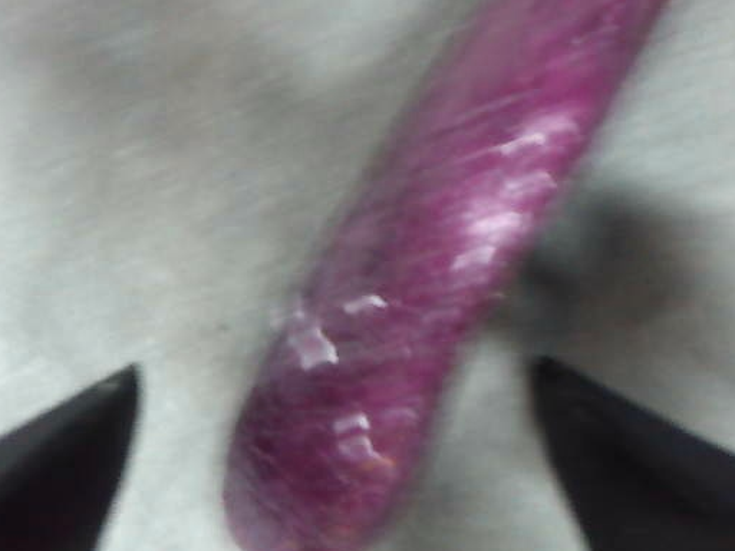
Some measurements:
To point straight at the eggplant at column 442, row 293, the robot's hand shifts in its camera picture up.
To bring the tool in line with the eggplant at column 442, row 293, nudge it right.
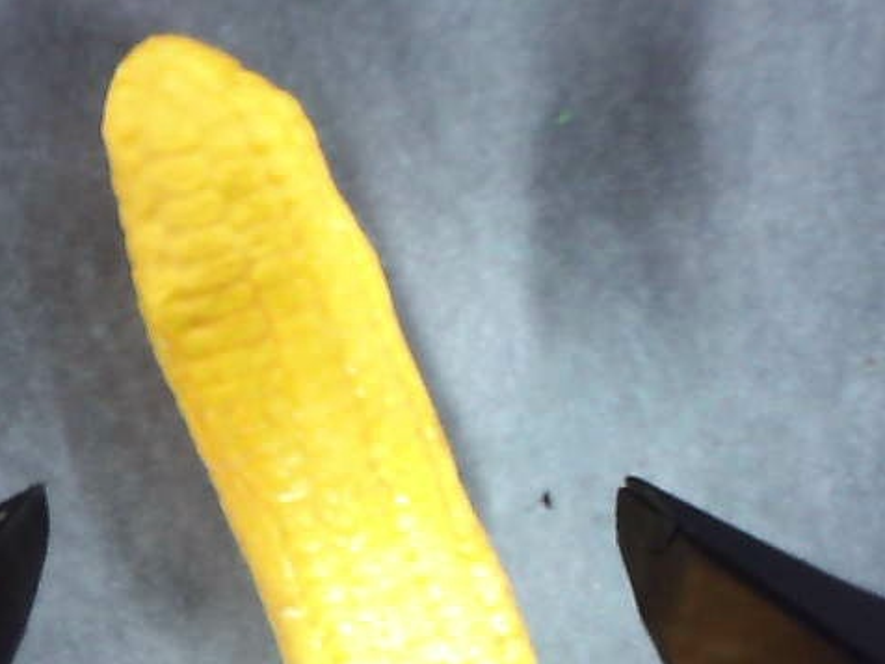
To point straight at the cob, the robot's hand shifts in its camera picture up.
